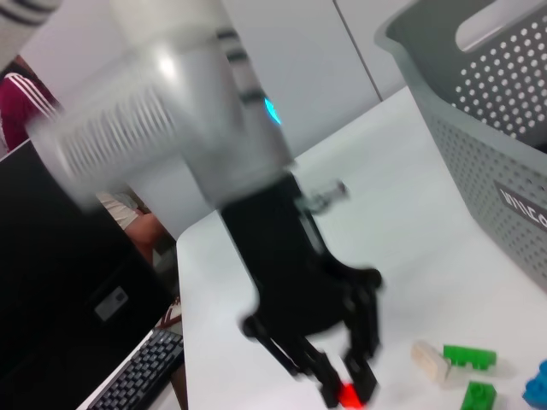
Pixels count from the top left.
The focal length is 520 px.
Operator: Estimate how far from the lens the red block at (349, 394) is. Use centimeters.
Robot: Close to 33.9 centimeters.
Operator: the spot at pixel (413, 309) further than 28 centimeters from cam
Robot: Yes
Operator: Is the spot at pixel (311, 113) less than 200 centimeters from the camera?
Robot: Yes
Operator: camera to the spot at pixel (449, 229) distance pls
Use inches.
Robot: Approximately 18.7 inches.
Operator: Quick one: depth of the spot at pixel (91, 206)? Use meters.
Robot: I'd say 0.726 meters.
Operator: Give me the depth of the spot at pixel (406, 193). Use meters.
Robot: Looks like 0.550 meters.
